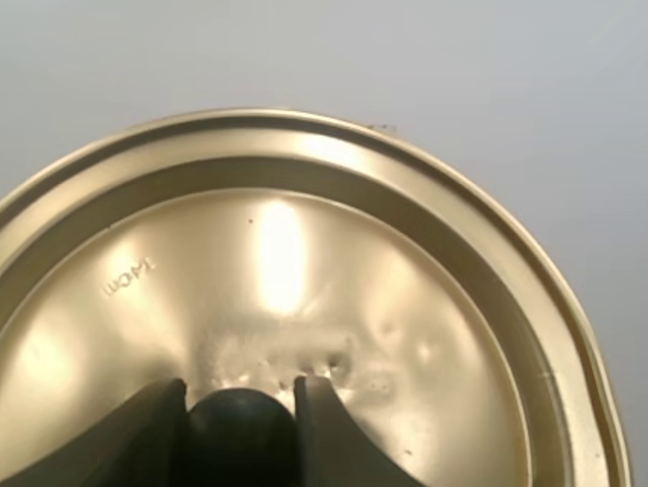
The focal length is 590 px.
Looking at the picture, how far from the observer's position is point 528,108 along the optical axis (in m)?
0.436

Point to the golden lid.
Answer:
(265, 288)

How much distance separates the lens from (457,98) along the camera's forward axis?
0.432m

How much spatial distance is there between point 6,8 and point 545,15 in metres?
0.393

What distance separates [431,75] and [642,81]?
0.161 meters

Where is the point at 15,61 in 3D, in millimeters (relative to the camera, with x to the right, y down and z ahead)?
(-216, -127, 407)

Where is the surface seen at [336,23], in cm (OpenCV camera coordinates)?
(0.9, -16.0, 43.4)

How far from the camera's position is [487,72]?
43.8cm

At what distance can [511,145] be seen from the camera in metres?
0.430

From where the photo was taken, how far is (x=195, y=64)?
41.9 cm

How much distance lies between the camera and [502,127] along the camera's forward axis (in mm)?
431

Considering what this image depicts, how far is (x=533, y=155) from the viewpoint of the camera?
1.410 feet

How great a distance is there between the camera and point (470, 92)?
0.434 metres

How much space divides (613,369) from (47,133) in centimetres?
42.6

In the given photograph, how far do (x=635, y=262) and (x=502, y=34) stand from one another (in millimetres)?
192
